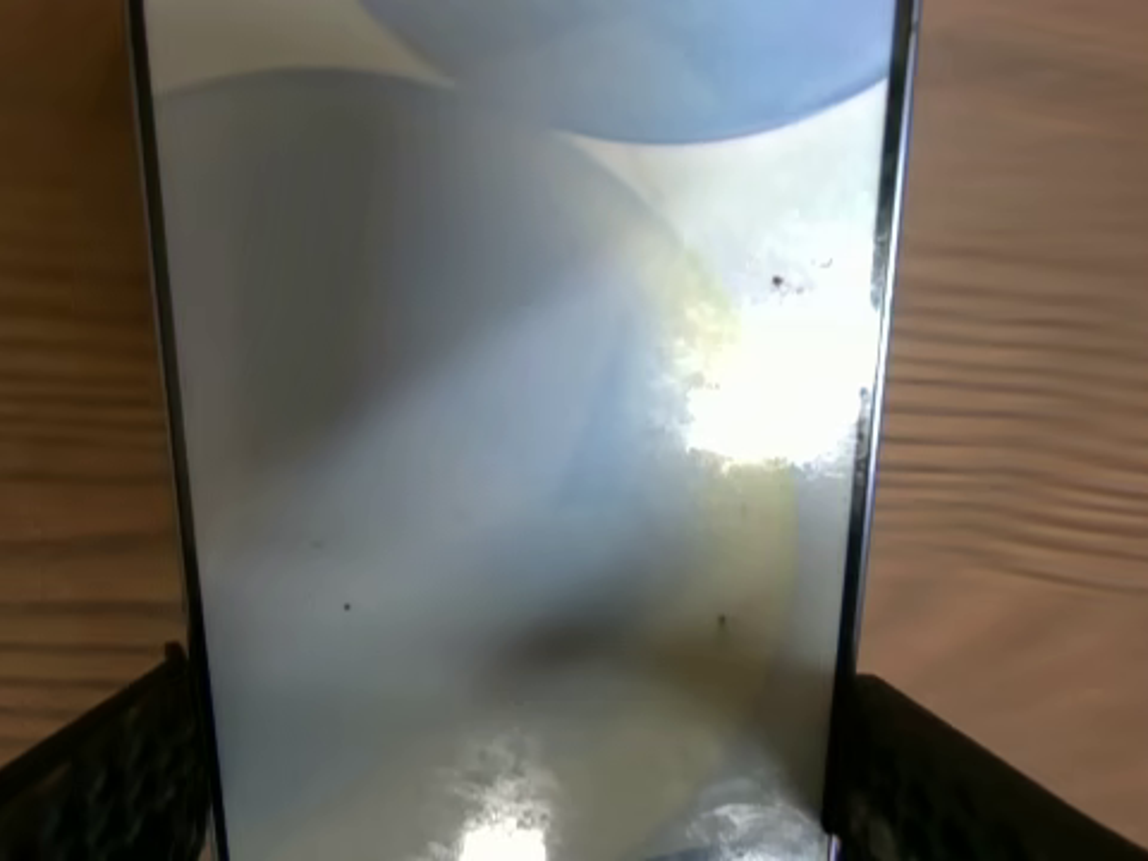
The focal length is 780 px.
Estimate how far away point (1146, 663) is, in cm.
15.7
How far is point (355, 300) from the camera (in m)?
0.077
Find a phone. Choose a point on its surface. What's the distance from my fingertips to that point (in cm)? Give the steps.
Where the fingertips would meet: at (524, 706), depth ≈ 9.5 cm
Phone: at (522, 211), depth ≈ 7.6 cm
Forward = object depth - fingertip depth = 7.6 - 9.5 = -1.9 cm
Right of the fingertips ≈ 0.0 cm
Down from the fingertips ≈ -5.5 cm
Straight-line distance = √(forward² + right² + down²) = √((-1.9)² + 0.0² + (-5.5)²) = 5.8 cm
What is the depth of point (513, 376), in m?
0.078
